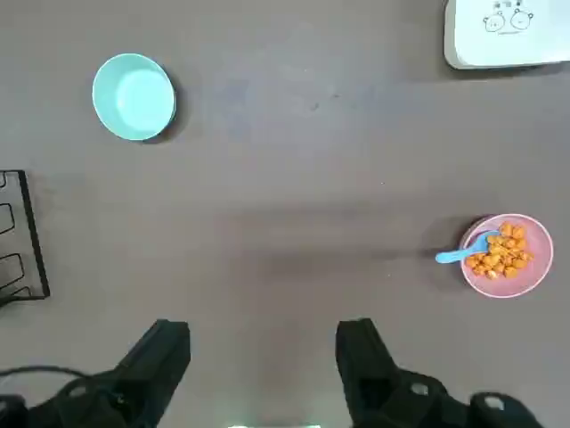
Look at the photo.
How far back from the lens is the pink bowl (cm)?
55.9cm from the camera.
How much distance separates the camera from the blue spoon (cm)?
Approximately 52.7cm.
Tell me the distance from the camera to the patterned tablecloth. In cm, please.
I can't answer that: there isn't a patterned tablecloth in the photo.
